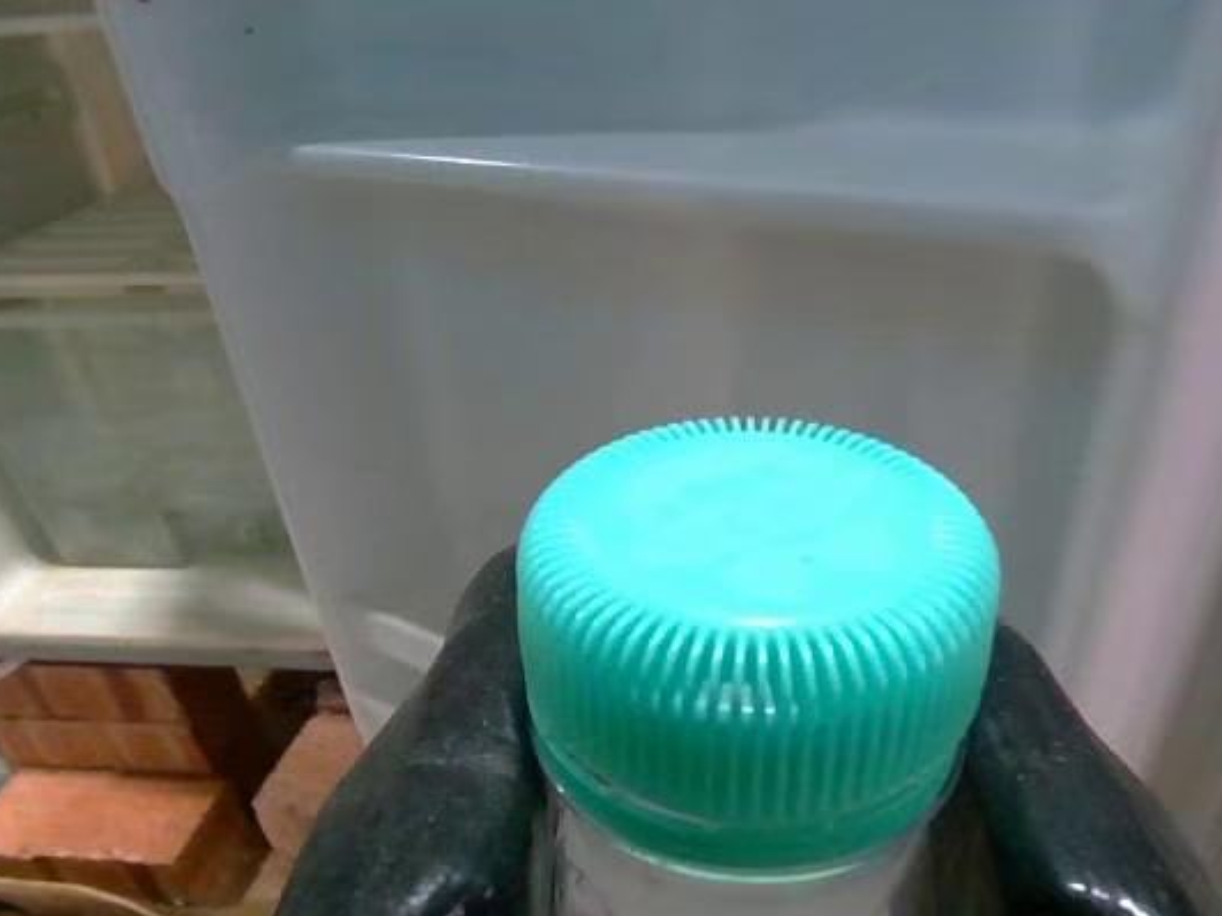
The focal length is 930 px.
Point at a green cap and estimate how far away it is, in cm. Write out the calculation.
Location: (758, 599)
Opposite edges: (521, 643), (990, 643)
Span in pixels = 990 - 521 = 469 px
True span ≈ 3.3 cm
Depth = focal length · true span / span in pixels = 930 · 3.3 / 469 = 6.5 cm
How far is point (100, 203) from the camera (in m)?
0.825
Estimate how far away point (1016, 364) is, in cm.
24.9
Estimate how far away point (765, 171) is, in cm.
26.1
